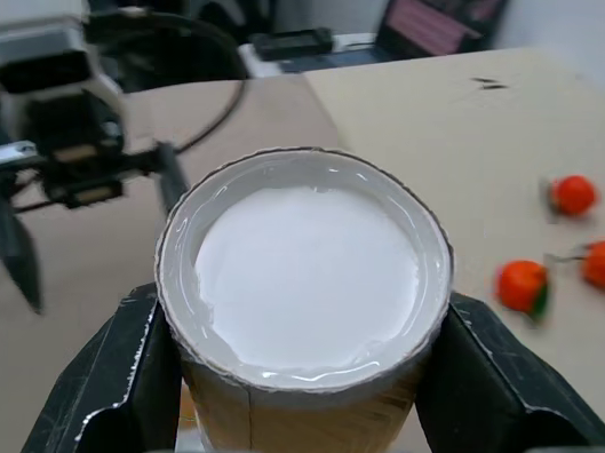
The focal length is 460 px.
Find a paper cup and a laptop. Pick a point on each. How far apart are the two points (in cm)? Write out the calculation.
Paper cup: pixel (305, 332), depth ≈ 7.8 cm
Laptop: pixel (415, 28), depth ≈ 93.3 cm
Gap in the image plane ≈ 60.1 cm
Depth gap = 93.3 − 7.8 = 85.5 cm
Distance = √(gap in the image plane² + depth gap²) = √(60.1² + 85.5²) = 104.5 cm
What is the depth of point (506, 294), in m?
0.375
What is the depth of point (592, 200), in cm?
45.4
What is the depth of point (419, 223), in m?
0.086
